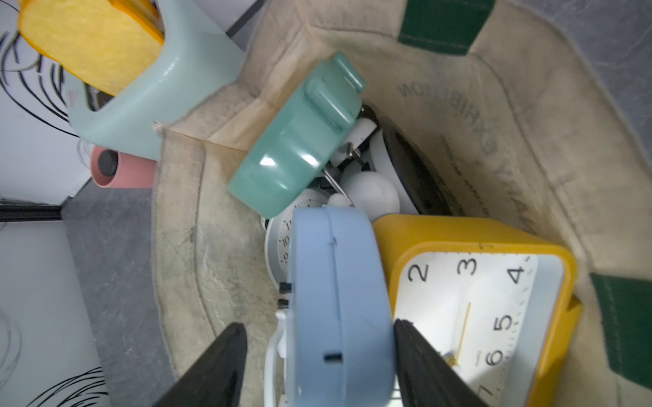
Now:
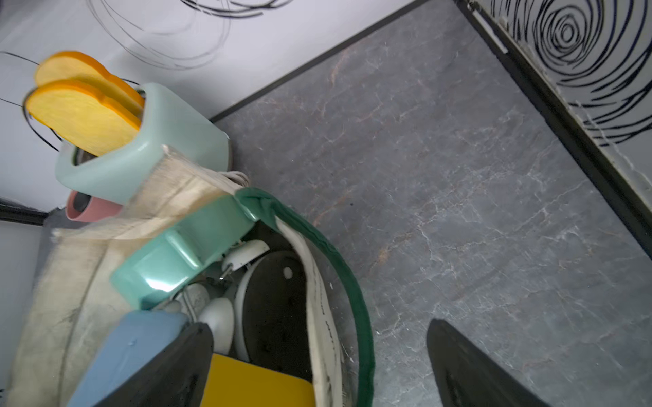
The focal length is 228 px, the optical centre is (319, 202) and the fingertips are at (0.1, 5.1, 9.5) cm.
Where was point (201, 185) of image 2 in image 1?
[301, 46]
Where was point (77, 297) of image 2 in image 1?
[191, 214]
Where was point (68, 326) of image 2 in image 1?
[191, 247]
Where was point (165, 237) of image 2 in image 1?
[307, 92]
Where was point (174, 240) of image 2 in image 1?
[320, 91]
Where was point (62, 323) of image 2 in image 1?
[185, 243]
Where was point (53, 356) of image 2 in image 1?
[188, 280]
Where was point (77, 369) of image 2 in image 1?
[213, 291]
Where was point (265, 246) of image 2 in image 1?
[373, 123]
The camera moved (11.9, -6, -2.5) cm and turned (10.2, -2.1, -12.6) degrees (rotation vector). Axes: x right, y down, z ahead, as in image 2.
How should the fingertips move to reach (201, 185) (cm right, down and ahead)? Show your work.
In image 1: (301, 46)
Lens distortion: small
Corrected for the turn = (301, 46) rotated by (-10.2, 2.1, 12.6) degrees = (338, 100)
Parallax in x = 338 - 201 = 137 px
Pixels from centre = 338 - 319 = 19 px
Depth = (focal length × move right - pixels from centre × move ahead) / parallax = (228 × 11.9 - 19 × (-2.5)) / 137 = (2713.2 - (-47.5)) / 137 = 2760.7 / 137 = 20.2 cm
Right of the camera = (x - centre x) × depth / focal length = (201 - 319) × 20.2 / 228 = -10.5 cm
Down from the camera = (y - centre y) × depth / focal length = (185 - 202) × 20.2 / 228 = -1.5 cm
Offset = (right, down, depth) - fingertips = (-10.5, -1.5, 20.2) - (0.1, 5.1, 9.5) = (-10.6, -6.6, 10.7) cm
Between the fingers? no
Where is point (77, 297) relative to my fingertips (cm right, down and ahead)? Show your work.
In image 1: (191, 214)
Lens distortion: small
Corrected for the turn = (191, 214) rotated by (-10.2, 2.1, 12.6) degrees = (196, 227)
Parallax in x = 196 - 77 = 119 px
Pixels from centre = 196 - 319 = -123 px
Depth = (focal length × move right - pixels from centre × move ahead) / parallax = (228 × 11.9 - (-123) × (-2.5)) / 119 = (2713.2 - 307.5) / 119 = 2405.7 / 119 = 20.2 cm
Right of the camera ≈ -21.5 cm
Down from the camera ≈ 7.9 cm
Offset = (right, down, depth) - fingertips = (-21.5, 7.9, 20.2) - (0.1, 5.1, 9.5) = (-21.6, 2.8, 10.7) cm
Between the fingers? no
